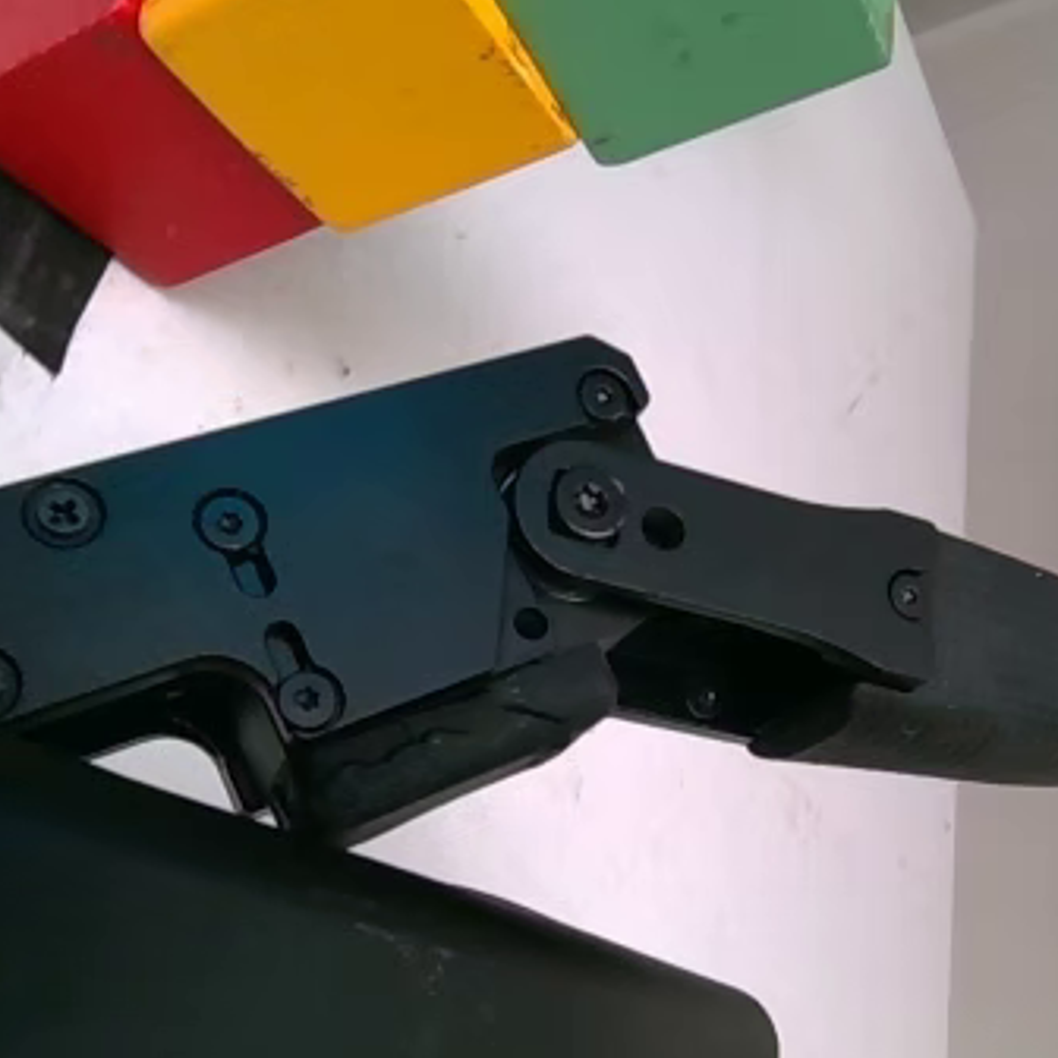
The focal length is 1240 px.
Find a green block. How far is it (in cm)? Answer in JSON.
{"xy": [691, 20], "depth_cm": 18.1}
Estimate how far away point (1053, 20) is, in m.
0.944
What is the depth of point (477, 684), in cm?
8.3
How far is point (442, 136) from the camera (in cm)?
19.5
